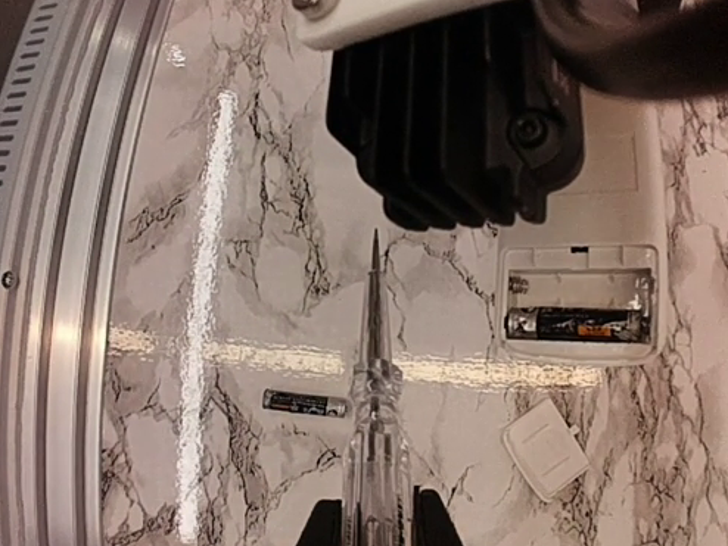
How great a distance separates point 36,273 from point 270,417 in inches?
6.58

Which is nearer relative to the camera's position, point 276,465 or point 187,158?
point 276,465

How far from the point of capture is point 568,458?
0.249 m

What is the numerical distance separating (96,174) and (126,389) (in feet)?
0.422

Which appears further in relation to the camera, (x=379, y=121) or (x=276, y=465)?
(x=276, y=465)

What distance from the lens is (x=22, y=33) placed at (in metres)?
0.290

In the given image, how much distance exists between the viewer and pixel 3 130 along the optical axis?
10.93 inches

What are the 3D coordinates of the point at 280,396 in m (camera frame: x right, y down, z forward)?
(-0.043, 0.064, 0.254)

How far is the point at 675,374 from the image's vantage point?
0.843ft

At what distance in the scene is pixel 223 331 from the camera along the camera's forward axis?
260 mm

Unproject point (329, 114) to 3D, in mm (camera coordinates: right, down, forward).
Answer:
(-5, -24, 73)

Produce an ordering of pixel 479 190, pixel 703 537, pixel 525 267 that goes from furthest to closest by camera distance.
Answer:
pixel 703 537 > pixel 525 267 > pixel 479 190

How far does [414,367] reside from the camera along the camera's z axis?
10.16 inches

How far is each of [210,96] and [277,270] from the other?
4.51 inches

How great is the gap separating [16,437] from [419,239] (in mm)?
268

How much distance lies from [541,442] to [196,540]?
0.195 metres

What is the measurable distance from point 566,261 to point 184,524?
23.4 centimetres

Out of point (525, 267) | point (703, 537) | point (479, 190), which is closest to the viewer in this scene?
point (479, 190)

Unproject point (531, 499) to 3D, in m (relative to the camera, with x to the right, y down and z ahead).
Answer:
(0.090, 0.123, 0.247)

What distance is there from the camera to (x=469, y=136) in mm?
61

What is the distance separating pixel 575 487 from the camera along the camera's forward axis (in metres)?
0.247

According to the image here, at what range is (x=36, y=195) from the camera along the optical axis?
0.270 m

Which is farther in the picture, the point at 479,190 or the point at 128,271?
the point at 128,271
